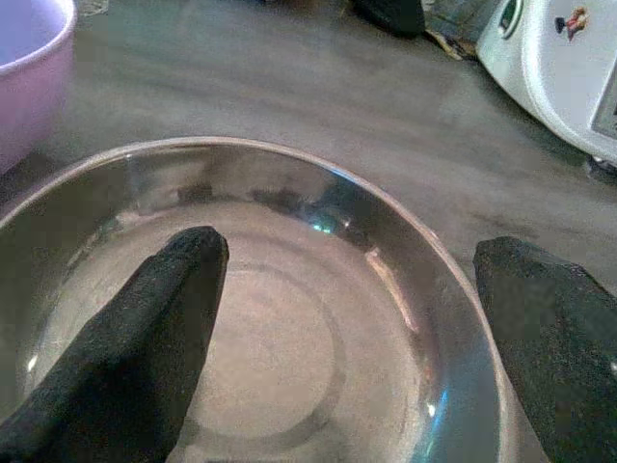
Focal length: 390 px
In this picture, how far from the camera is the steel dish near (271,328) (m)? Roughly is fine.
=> 0.15 meters
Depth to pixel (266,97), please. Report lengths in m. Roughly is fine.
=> 0.27 meters
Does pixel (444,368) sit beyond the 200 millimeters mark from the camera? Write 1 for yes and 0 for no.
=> 0
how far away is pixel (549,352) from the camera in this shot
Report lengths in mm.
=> 69 millimeters
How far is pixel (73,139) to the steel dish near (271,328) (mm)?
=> 133 millimeters
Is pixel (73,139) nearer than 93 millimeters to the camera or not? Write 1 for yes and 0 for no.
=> 0
